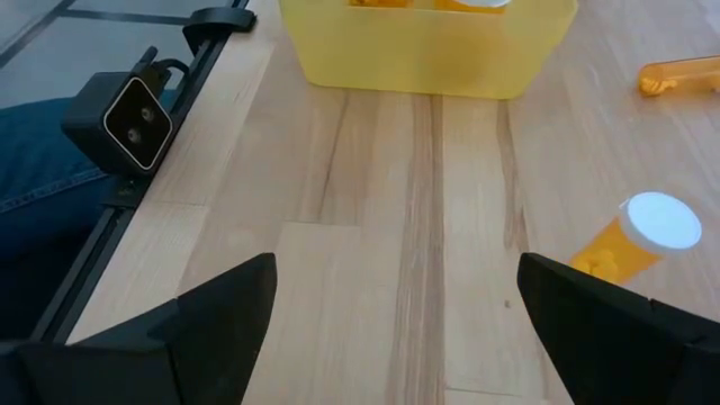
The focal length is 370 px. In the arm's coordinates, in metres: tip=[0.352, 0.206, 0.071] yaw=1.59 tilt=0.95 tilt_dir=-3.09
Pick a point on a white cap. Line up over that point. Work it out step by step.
White cap: at (660, 225)
Where the gripper would land: (391, 336)
Offset right in the image: about 0.104 m
Offset up in the image: about 0.025 m
Image right, in the arm's axes = (cos(yaw), sin(yaw)) = (cos(1.59), sin(1.59)) = (-0.019, 1.000)
Image up, in the arm's axes = (-sin(yaw), cos(yaw)) = (-1.000, -0.019)
Move = offset right * image right + offset up * image up = 0.104 * (-0.019, 1.000) + 0.025 * (-1.000, -0.019) = (-0.027, 0.104) m
New position = tip + move = (0.352, 0.206) + (-0.027, 0.104) = (0.325, 0.310) m
Distance to move = sqrt((-0.027)^2 + 0.104^2) = 0.107 m
Already lined up (within 0.02 m)? 0.107 >= 0.02, so no
